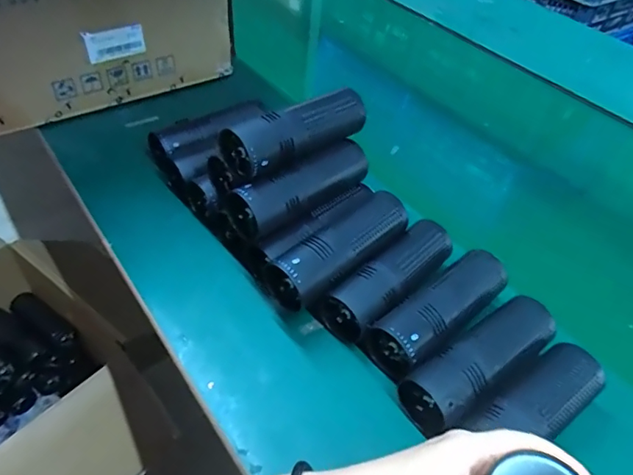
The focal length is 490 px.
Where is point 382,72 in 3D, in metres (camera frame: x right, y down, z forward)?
(0.289, -0.721, 2.139)

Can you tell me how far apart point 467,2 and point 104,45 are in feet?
3.312

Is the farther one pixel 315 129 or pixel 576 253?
pixel 576 253

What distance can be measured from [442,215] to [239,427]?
1.923 m

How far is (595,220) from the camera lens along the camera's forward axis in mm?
1699

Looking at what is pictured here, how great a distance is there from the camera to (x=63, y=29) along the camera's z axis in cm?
66.3

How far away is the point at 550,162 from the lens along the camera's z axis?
1.926 m

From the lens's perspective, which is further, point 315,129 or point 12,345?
point 12,345

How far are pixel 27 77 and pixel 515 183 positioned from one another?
180.0 centimetres

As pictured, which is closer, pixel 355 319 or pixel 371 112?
pixel 355 319

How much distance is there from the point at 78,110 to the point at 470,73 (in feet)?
5.692

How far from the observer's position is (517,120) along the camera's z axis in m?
2.012

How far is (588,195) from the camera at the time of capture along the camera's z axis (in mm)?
1739

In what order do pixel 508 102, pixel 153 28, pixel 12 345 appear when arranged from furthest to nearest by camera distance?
pixel 508 102 > pixel 12 345 > pixel 153 28

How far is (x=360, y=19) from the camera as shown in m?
1.986

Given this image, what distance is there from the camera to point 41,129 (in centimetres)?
70.7

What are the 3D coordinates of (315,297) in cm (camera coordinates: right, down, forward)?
(-0.1, 5.8, 47.2)

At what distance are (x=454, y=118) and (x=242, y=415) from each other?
6.425 feet

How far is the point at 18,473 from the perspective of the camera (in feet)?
2.401

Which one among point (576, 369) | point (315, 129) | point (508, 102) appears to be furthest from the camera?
point (508, 102)

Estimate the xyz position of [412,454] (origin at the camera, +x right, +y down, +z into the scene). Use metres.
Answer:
(0.054, 0.122, 0.275)

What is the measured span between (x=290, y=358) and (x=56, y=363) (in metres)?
0.800

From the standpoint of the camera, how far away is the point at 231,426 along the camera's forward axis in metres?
0.417
